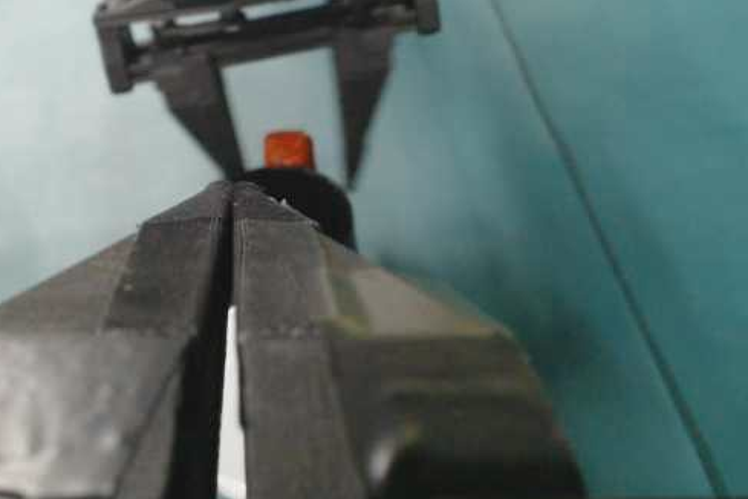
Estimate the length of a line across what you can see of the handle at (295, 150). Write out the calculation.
Actual size ~ 2.3 cm
Edges: (263, 150), (314, 150)
Apparent size = 314 - 263 = 51 px
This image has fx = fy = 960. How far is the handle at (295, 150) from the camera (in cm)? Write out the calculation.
Depth = focal length * actual size / apparent size = 960 * 2.3 / 51 = 43.3 cm
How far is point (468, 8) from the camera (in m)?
0.598
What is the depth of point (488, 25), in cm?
58.3
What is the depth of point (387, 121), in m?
0.533
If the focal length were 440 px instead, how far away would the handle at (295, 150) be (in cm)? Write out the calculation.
Depth = focal length * actual size / apparent size = 440 * 2.3 / 51 = 19.8 cm
